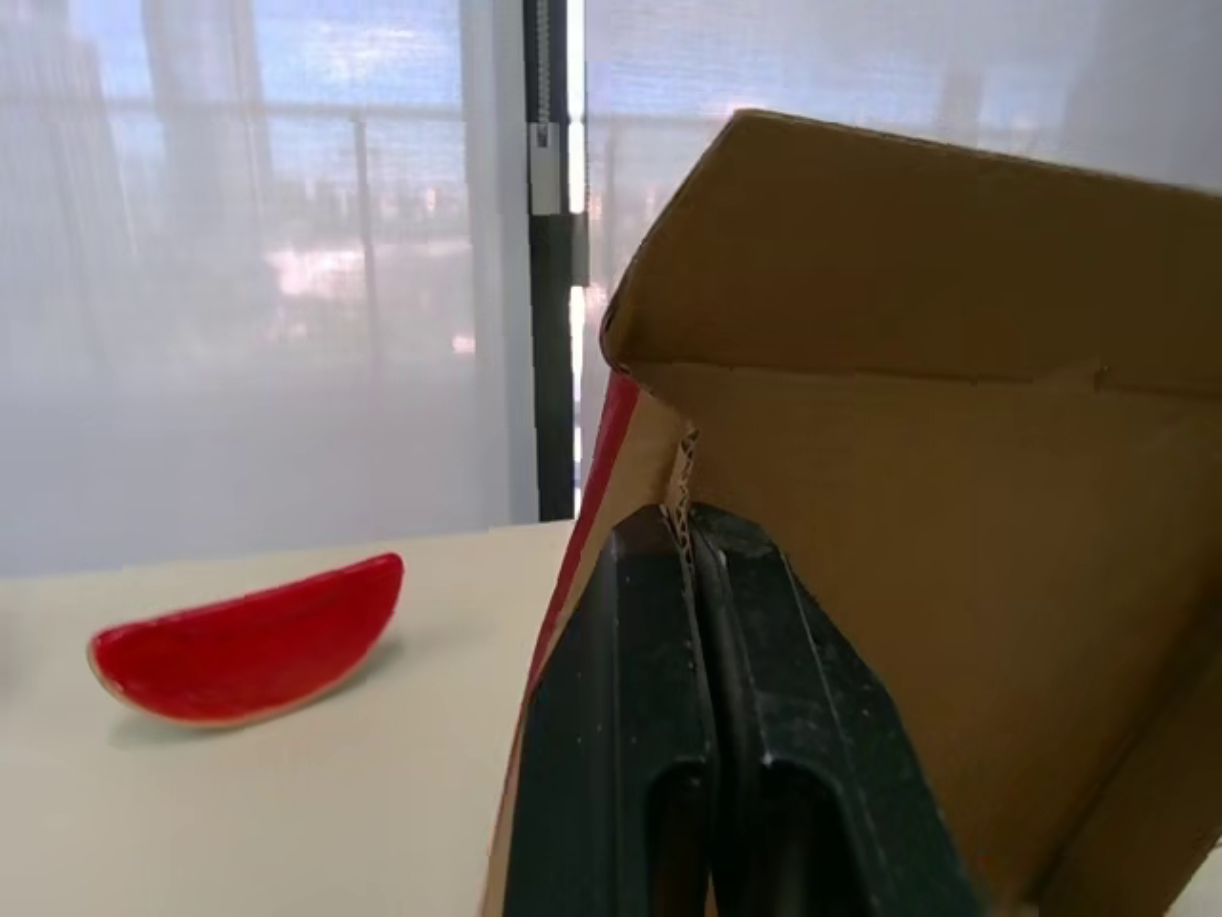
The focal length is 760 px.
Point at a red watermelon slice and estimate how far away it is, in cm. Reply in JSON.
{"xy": [235, 660], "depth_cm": 36.4}
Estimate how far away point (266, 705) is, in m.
0.37
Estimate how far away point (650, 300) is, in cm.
10.4
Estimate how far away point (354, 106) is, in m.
0.65
